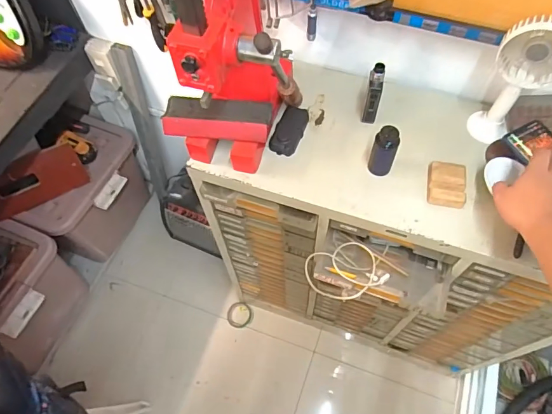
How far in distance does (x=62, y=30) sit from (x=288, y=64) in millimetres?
689

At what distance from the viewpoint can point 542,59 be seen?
0.613m

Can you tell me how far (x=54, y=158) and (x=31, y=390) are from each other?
0.785 meters

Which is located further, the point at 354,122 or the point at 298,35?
the point at 298,35

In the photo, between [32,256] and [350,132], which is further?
[32,256]

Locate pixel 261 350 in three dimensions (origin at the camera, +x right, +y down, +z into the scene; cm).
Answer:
(-5.1, 51.2, 141.8)

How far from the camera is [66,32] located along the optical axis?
1093 millimetres

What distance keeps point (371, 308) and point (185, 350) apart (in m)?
0.731

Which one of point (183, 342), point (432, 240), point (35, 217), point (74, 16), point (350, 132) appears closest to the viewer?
point (432, 240)

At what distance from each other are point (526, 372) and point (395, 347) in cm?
56.0

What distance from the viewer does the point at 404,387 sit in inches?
53.46

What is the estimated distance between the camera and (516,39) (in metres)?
0.627

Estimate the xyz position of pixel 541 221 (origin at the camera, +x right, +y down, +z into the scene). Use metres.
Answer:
(0.332, 0.019, 0.487)

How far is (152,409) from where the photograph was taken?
131.9 cm

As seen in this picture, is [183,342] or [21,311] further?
[183,342]

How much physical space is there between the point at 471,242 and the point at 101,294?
136.6 cm

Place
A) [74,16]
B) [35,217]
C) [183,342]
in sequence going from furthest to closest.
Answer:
[183,342]
[35,217]
[74,16]

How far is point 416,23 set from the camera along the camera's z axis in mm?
676

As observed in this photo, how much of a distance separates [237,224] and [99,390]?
0.886 m

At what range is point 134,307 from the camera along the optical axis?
4.972ft

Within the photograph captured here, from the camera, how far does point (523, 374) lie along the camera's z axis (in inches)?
56.22

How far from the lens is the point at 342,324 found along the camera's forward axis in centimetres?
128.2

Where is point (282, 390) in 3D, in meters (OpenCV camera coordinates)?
(0.023, 0.626, 1.354)
